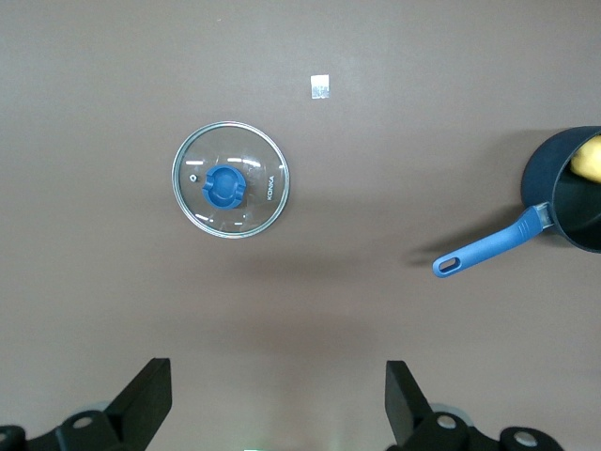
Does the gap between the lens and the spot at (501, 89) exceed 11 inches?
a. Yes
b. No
a.
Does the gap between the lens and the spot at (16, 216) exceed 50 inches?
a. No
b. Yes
a.
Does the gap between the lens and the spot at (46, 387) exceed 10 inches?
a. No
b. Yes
b.
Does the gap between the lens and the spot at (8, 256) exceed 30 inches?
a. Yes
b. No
b.
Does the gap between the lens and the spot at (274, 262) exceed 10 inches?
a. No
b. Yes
b.
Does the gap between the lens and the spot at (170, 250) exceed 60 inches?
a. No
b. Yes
a.
